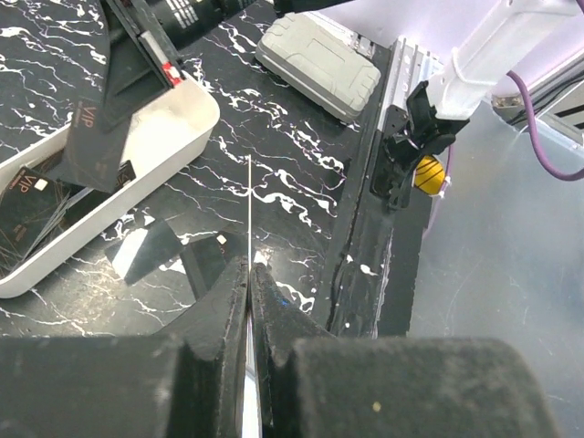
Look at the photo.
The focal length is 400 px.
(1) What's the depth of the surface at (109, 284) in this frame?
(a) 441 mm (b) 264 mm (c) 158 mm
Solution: (a) 441 mm
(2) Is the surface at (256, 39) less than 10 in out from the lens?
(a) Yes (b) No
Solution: (b) No
